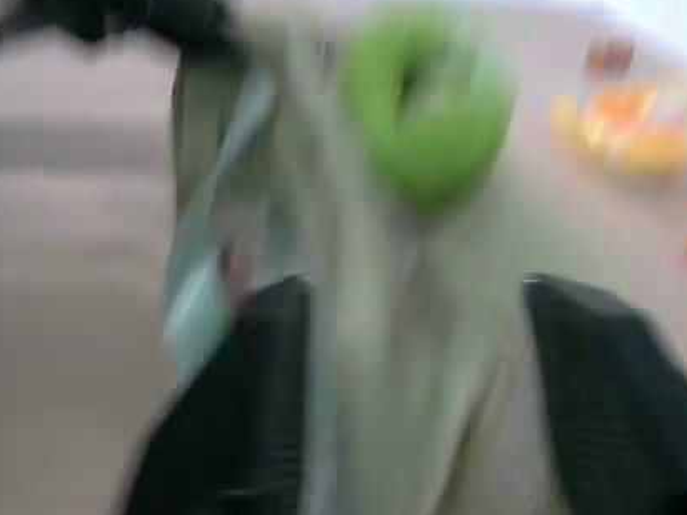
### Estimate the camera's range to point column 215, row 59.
9.5 inches.

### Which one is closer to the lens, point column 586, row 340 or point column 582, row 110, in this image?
Point column 586, row 340.

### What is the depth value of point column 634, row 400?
2.7 inches.

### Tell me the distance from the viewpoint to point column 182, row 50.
9.6 inches.

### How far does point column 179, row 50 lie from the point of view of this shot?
9.7 inches.

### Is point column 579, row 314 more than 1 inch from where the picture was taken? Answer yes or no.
Yes.

